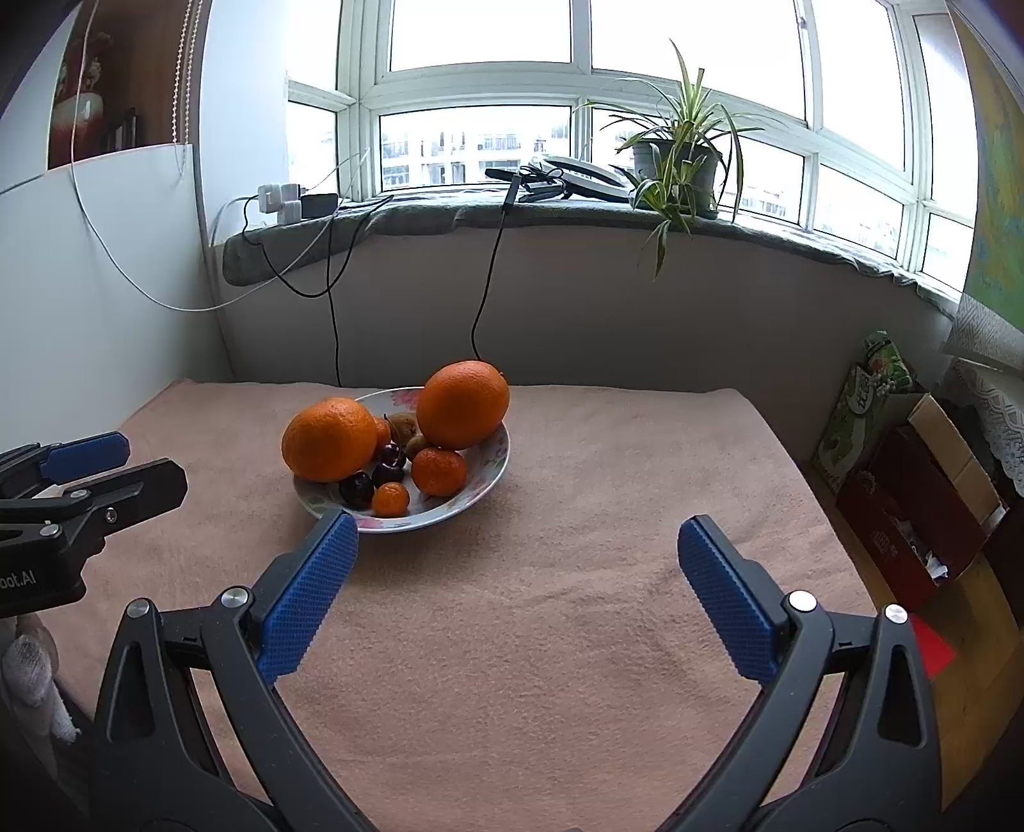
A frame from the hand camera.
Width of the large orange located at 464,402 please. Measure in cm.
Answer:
approximately 7.4 centimetres
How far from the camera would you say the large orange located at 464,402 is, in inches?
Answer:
approximately 11.3 inches
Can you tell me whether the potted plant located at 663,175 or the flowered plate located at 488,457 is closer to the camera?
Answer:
the flowered plate
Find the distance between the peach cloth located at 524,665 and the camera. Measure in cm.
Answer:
approximately 17.9 centimetres
